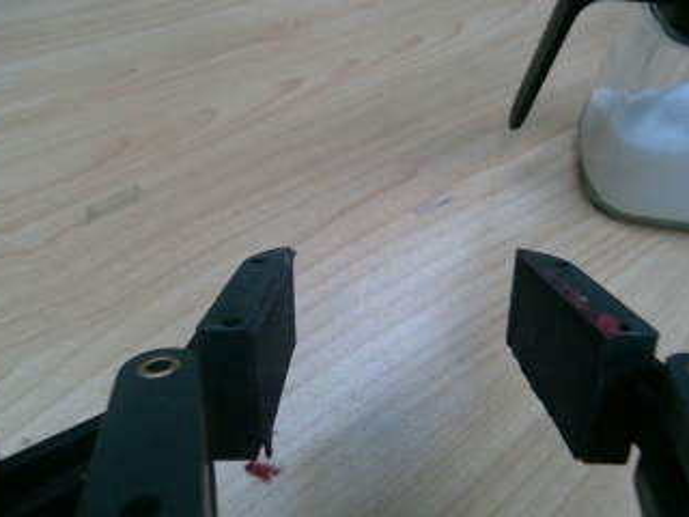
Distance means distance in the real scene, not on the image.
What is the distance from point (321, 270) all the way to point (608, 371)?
107mm

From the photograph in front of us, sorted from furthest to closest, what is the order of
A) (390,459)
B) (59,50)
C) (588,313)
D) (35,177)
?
(59,50) → (35,177) → (390,459) → (588,313)

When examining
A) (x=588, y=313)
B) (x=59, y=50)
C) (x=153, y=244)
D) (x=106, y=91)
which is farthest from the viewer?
(x=59, y=50)

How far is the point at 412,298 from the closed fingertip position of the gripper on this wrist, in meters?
0.044

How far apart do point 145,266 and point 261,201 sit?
0.050 meters

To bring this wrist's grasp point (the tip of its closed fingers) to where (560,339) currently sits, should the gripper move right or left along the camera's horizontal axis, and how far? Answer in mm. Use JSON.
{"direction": "right", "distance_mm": 24}

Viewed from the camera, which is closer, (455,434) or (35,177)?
(455,434)

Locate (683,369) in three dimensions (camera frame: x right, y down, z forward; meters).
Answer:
(0.047, 0.016, 0.063)

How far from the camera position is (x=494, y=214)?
0.180 metres

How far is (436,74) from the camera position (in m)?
0.249

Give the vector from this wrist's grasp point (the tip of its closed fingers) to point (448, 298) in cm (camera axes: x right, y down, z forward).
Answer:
(2.1, 0.7, 4.2)

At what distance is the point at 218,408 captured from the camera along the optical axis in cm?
7.4

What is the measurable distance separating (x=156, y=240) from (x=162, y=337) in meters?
0.043

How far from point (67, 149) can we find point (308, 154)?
0.354 feet

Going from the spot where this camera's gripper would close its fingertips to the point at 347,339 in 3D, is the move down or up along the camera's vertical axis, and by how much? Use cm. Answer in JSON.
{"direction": "down", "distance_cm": 1.9}

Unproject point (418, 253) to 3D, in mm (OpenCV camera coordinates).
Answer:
(27, -2, 167)

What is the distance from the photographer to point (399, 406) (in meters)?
0.130

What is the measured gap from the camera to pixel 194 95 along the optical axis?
0.237m

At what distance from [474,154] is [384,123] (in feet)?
0.148

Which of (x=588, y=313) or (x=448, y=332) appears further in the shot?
(x=448, y=332)

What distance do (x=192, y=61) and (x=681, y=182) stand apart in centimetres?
24.1

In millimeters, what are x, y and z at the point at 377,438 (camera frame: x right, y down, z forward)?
(9, 48, 125)

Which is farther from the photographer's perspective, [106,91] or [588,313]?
[106,91]

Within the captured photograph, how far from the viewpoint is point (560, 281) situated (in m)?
0.083

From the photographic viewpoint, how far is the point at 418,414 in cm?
12.9

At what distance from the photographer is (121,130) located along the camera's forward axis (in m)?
0.218

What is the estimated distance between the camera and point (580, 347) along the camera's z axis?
7.3cm
